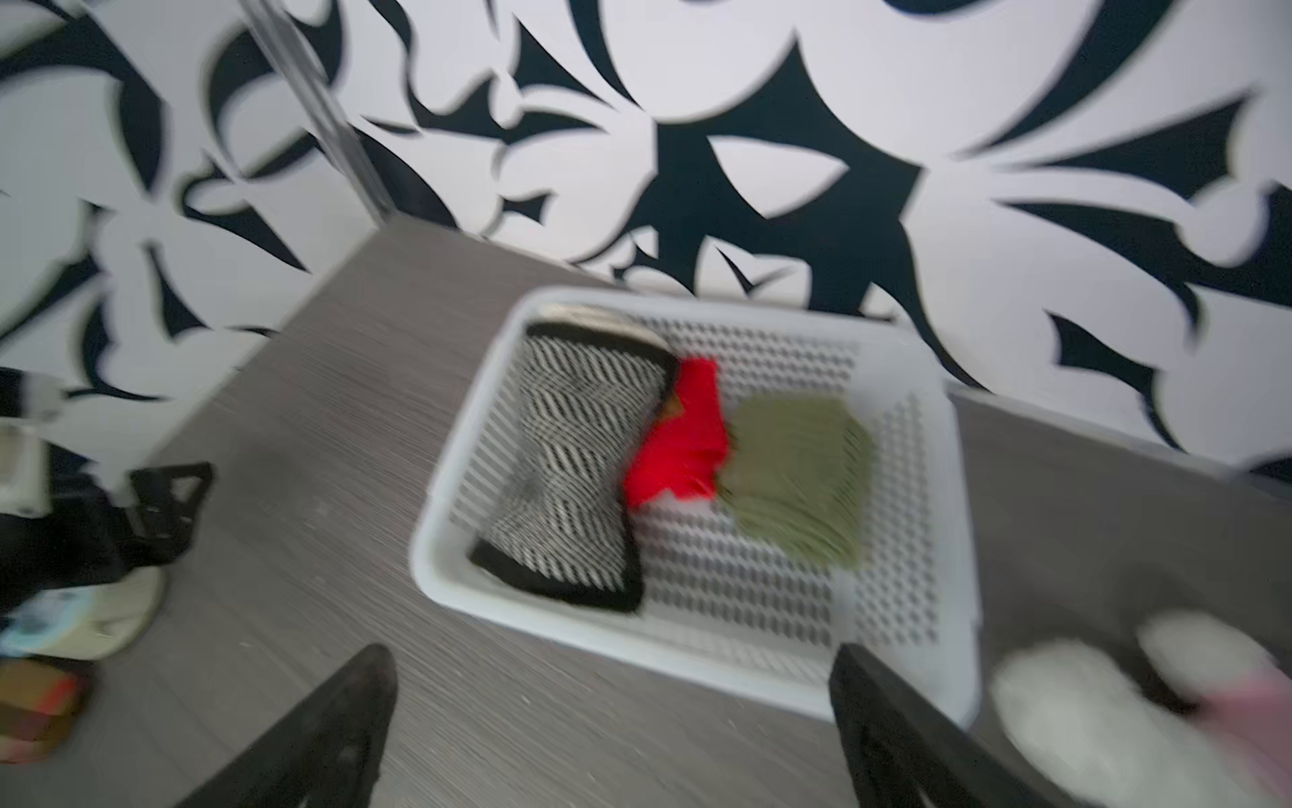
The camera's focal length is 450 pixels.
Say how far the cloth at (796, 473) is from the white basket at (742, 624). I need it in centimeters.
12.0 centimeters
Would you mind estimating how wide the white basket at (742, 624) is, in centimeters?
26.7 centimeters
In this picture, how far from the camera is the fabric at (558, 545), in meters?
0.316 meters
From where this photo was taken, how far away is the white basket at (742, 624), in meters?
0.355 meters
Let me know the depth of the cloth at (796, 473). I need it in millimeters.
338 millimeters
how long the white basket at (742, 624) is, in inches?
14.8 inches
